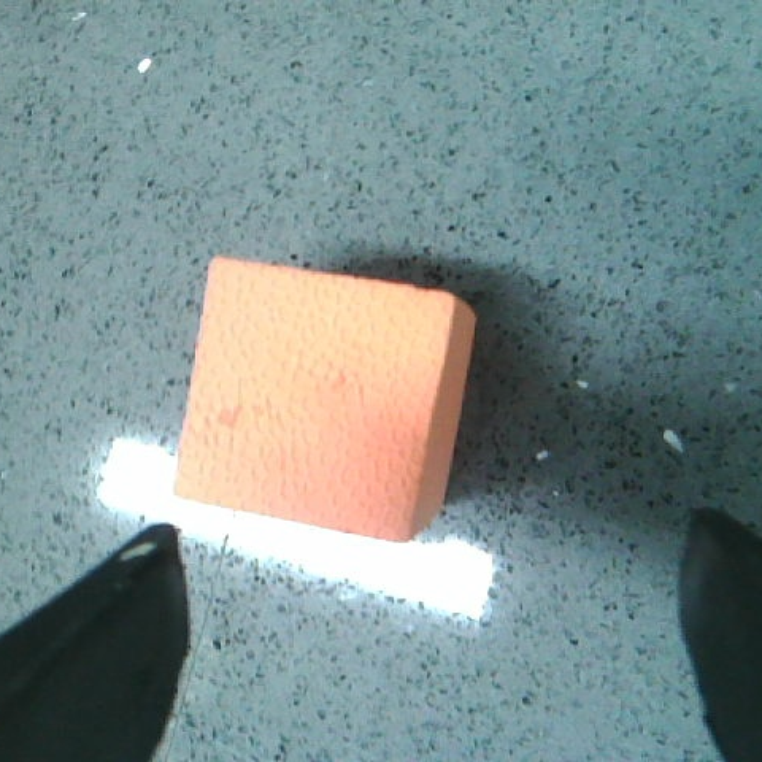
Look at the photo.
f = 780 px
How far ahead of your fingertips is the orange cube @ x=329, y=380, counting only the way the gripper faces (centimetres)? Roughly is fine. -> roughly 7 cm
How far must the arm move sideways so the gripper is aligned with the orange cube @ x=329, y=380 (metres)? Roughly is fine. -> left 0.03 m
